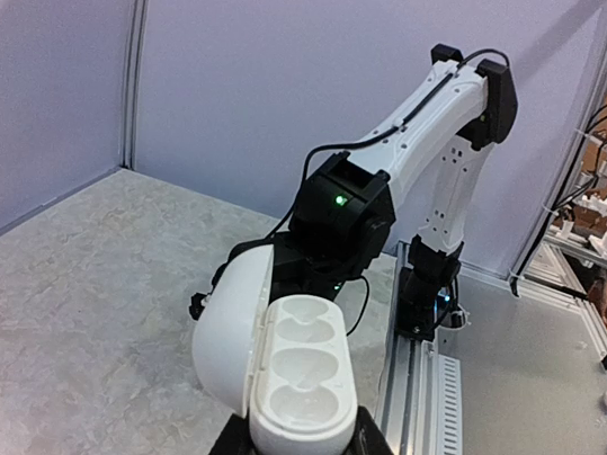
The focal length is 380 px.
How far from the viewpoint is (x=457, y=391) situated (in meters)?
0.504

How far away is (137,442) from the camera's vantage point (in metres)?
0.347

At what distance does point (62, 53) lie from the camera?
0.617m

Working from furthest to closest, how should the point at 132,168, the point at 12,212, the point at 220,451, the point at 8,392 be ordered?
the point at 132,168 → the point at 12,212 → the point at 8,392 → the point at 220,451

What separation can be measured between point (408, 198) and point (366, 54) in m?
0.322

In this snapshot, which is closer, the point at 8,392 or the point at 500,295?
the point at 8,392

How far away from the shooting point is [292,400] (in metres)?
0.075

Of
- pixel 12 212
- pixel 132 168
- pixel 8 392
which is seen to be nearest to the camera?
pixel 8 392

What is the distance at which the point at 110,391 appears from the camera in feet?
1.282

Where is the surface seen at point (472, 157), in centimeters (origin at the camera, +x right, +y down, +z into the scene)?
(22.1, -9.2, 46.3)

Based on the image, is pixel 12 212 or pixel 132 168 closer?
pixel 12 212

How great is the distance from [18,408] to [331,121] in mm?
744

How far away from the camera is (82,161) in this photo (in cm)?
79.9

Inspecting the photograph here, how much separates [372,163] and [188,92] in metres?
0.662

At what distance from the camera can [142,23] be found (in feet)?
2.584

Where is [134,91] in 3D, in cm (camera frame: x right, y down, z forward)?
(-42.9, -34.6, 87.2)

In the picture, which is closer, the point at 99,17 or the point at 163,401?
the point at 163,401

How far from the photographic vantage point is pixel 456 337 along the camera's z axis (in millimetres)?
616

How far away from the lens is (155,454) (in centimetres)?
34.0

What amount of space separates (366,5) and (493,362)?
704 millimetres

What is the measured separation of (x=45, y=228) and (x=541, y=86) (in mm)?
1011

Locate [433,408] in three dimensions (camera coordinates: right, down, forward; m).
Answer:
(0.180, 0.250, 0.471)

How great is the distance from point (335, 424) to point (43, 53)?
0.801 m
